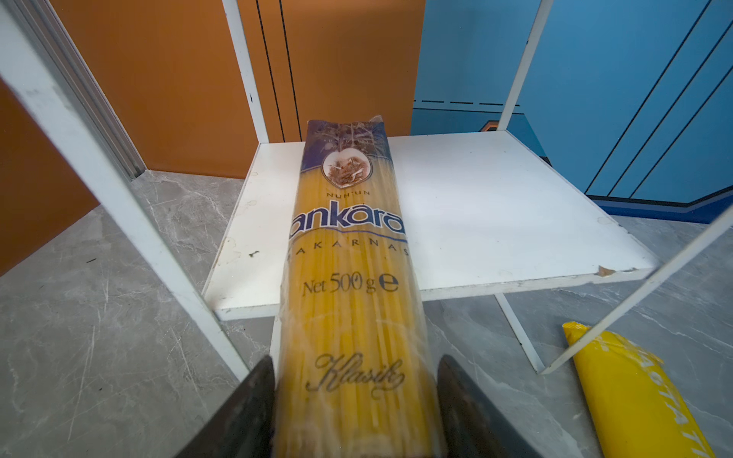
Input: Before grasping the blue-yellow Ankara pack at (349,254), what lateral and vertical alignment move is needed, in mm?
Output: Left: 3 mm and up: 18 mm.
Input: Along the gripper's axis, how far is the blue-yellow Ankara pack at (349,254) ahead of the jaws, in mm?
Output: 47 mm.
